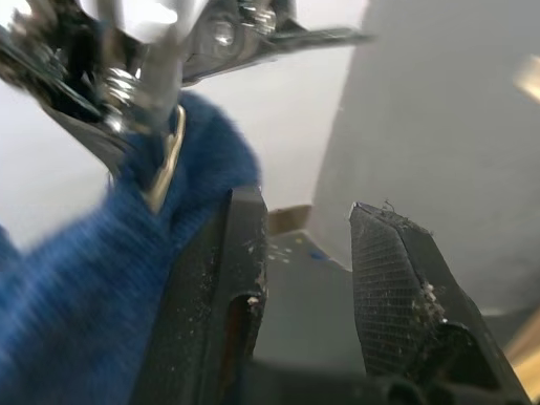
(1) Which would the camera see as farther away: the surface at (220, 130) or the surface at (258, 219)? Reply in plain English.
Solution: Checking the surface at (220, 130) against the surface at (258, 219), the farther from the camera turns out to be the surface at (220, 130).
(2) Does the surface at (133, 243) lie beyond 6 inches of the camera?
Solution: No
(3) Tell me the distance from the viewpoint to the surface at (426, 294). Reply in plain English.
Solution: The depth of the surface at (426, 294) is 2.7 inches.
(4) How far into the scene is the surface at (224, 280), counting from the camera? Reply in plain English.
Solution: Seen from the camera, the surface at (224, 280) lies at a depth of 2.7 inches.
(5) Tell me how far into the scene the surface at (452, 345) sits, measured from the camera. Reply in plain English.
Solution: The estimated depth of the surface at (452, 345) from the camera is 2.5 inches.
